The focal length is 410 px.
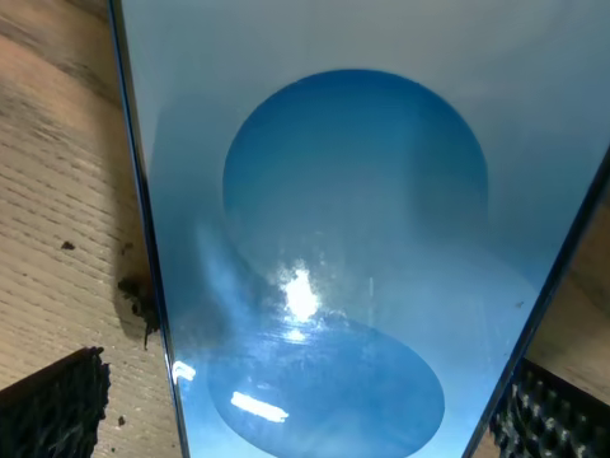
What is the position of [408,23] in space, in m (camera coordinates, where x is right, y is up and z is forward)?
(0.014, 0.027, 0.054)

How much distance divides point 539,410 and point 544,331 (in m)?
0.017

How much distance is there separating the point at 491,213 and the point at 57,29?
7.8 centimetres

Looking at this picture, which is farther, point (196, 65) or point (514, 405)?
point (514, 405)

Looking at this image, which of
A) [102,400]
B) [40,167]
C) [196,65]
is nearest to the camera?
[196,65]

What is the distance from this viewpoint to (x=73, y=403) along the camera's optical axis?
0.086 m

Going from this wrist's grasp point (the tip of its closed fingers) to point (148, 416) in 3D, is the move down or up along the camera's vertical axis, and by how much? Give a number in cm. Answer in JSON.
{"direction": "down", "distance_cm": 2.3}

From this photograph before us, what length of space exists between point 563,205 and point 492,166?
0.014m

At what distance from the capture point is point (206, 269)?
0.080 metres

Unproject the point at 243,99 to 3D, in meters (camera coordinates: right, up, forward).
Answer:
(-0.009, 0.020, 0.062)

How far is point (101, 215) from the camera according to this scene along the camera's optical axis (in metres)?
0.086

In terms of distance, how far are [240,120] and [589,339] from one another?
8.7cm

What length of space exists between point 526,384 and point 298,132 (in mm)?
70

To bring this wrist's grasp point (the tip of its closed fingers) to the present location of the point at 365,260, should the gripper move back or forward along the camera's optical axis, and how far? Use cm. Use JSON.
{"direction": "back", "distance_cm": 2.1}

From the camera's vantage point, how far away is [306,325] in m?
0.084

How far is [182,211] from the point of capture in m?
0.074

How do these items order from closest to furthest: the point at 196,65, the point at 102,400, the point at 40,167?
the point at 196,65 → the point at 40,167 → the point at 102,400

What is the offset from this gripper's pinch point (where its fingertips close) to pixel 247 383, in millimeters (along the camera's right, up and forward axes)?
(-12, -2, 0)

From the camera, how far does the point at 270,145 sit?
0.215 ft

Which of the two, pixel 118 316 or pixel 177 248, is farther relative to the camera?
pixel 118 316

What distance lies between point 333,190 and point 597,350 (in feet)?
0.238

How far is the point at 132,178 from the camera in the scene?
0.081m

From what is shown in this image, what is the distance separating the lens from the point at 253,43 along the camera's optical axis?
58 mm

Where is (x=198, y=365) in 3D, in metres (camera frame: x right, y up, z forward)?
(-0.024, -0.031, 0.094)

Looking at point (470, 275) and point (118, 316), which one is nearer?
point (470, 275)

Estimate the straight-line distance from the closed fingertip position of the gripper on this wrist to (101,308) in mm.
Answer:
51

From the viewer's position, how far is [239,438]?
0.108 meters
